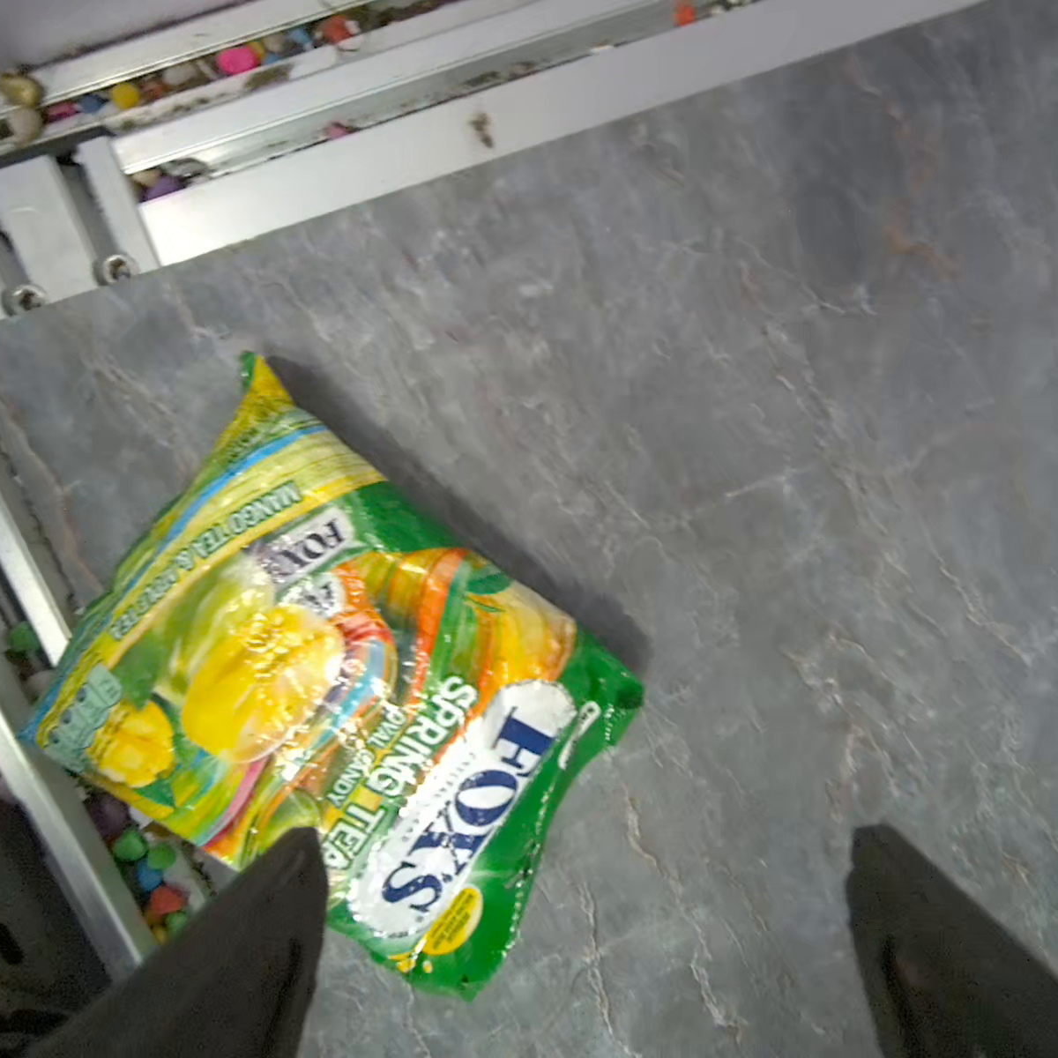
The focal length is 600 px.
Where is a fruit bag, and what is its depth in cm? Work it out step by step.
Location: (309, 670)
Endpoints: (134, 545), (555, 807)
Size in the image = sqrt((555 - 134)**2 + (807 - 545)**2) = 496 px
True size ~ 15.2 cm
Distance = focal length * true size / size in the image = 600 * 15.2 / 496 = 18.4 cm
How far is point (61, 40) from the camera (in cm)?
18.0
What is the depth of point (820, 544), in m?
0.21
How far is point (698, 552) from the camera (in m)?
0.21
